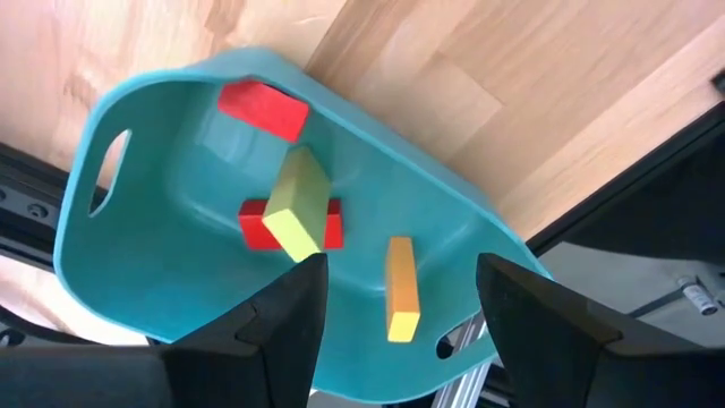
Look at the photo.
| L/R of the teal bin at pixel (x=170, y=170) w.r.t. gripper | left |
